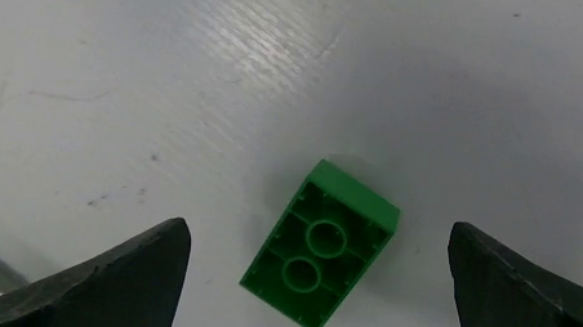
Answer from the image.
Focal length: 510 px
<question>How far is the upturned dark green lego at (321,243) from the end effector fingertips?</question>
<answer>Around 6 mm</answer>
